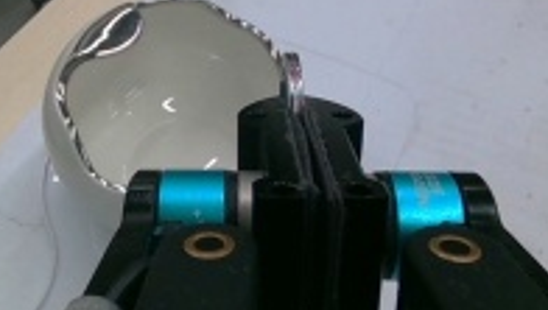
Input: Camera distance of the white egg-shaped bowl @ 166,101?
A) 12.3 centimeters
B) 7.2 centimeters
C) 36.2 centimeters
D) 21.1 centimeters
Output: C) 36.2 centimeters
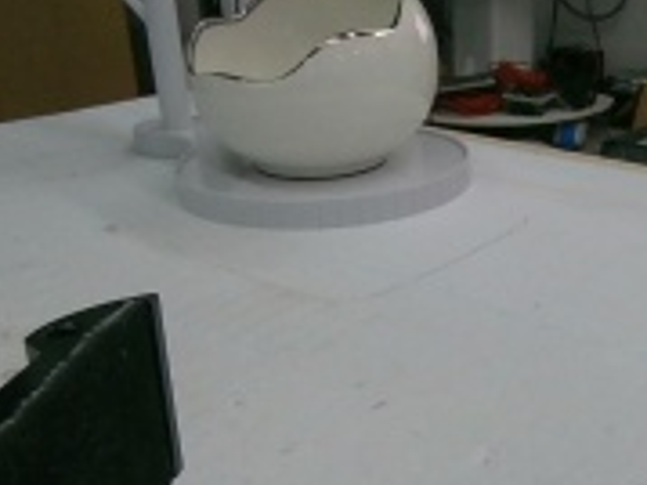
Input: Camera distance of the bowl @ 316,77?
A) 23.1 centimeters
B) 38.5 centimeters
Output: B) 38.5 centimeters
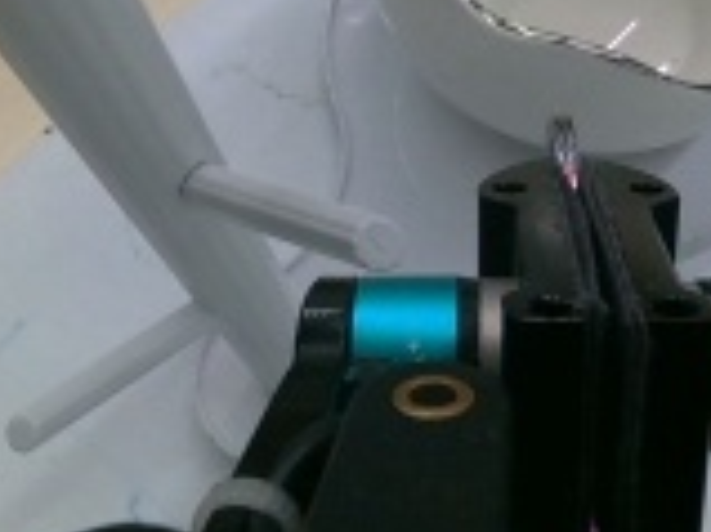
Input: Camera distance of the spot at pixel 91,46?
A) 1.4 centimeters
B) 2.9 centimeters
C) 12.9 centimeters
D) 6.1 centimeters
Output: C) 12.9 centimeters
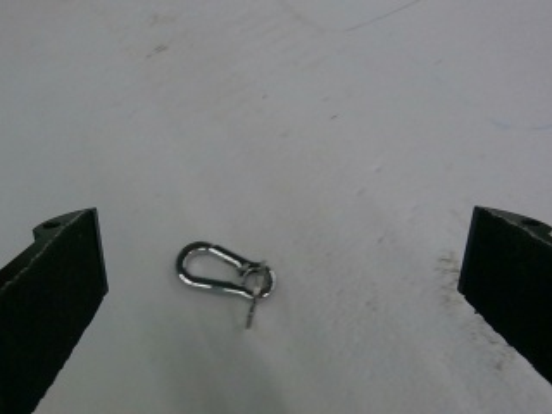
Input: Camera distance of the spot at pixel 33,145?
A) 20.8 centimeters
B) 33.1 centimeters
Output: A) 20.8 centimeters
